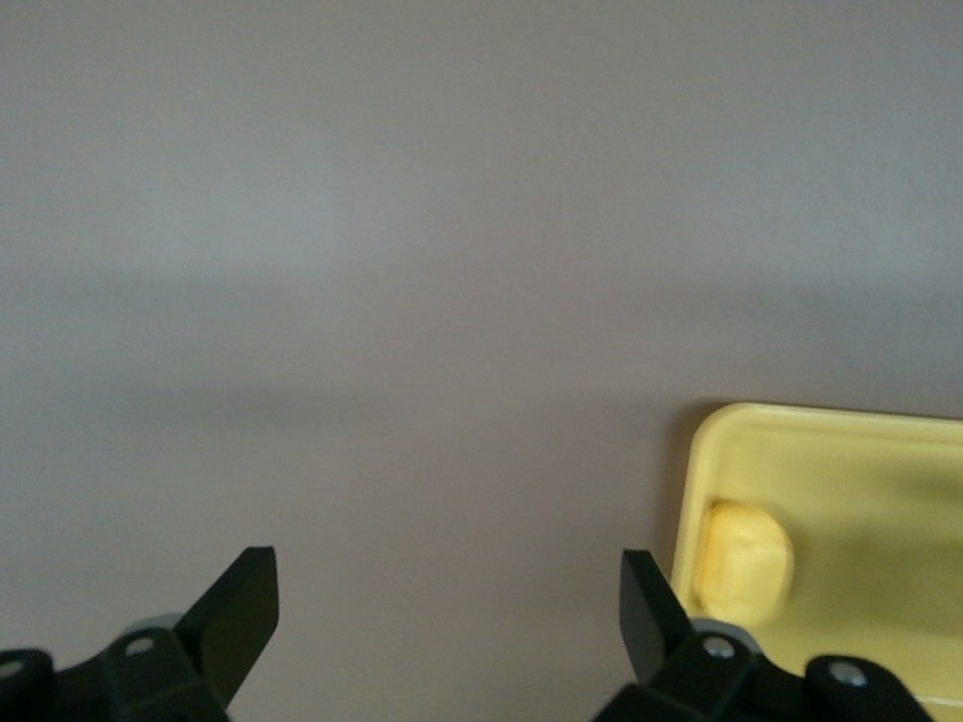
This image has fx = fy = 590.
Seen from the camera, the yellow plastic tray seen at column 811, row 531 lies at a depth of 44.9 centimetres.
